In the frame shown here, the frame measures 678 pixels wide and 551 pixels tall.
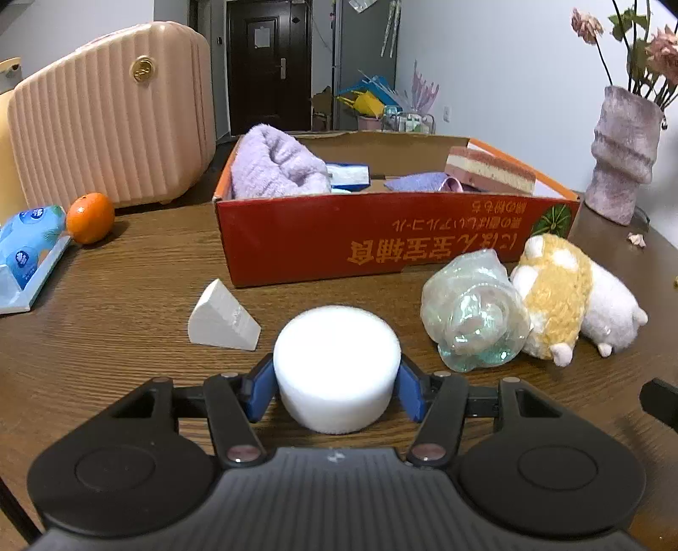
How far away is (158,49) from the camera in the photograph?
22.7 centimetres

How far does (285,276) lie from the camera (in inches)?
9.03

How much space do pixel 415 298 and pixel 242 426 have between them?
17.5 centimetres

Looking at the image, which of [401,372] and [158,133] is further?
[158,133]

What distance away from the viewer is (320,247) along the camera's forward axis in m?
0.219

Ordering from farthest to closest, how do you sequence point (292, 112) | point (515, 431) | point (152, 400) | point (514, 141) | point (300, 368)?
1. point (292, 112)
2. point (514, 141)
3. point (300, 368)
4. point (152, 400)
5. point (515, 431)

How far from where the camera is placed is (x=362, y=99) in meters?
2.193

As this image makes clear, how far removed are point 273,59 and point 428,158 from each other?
4418 millimetres

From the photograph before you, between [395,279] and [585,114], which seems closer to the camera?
[395,279]

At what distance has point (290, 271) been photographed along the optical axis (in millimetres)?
227

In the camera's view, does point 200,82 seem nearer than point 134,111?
No

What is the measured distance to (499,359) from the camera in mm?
161

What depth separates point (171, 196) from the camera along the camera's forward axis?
0.339 meters

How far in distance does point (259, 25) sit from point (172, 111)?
4544 mm

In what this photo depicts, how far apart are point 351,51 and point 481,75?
1.628 metres

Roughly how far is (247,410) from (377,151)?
1.269 ft

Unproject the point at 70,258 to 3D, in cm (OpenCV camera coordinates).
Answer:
(-29.8, -2.8, 26.1)

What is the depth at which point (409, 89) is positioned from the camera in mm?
2091

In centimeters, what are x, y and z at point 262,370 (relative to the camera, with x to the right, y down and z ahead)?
(-3.0, 3.5, 12.1)

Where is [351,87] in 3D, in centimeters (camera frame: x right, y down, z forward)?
(12.2, -173.6, 242.3)

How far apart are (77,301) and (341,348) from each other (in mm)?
243

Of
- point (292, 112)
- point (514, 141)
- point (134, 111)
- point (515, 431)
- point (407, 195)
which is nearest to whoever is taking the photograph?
point (515, 431)

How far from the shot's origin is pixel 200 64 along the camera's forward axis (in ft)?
0.995
